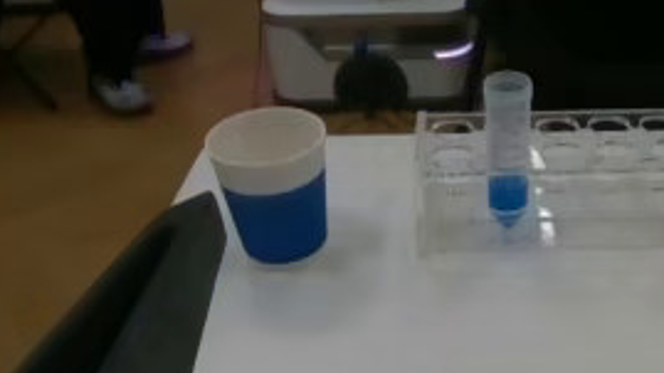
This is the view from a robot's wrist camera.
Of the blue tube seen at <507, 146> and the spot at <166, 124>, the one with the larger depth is the spot at <166, 124>.
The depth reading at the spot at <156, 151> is 2.21 m.
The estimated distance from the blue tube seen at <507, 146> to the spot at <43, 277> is 1.50 m.
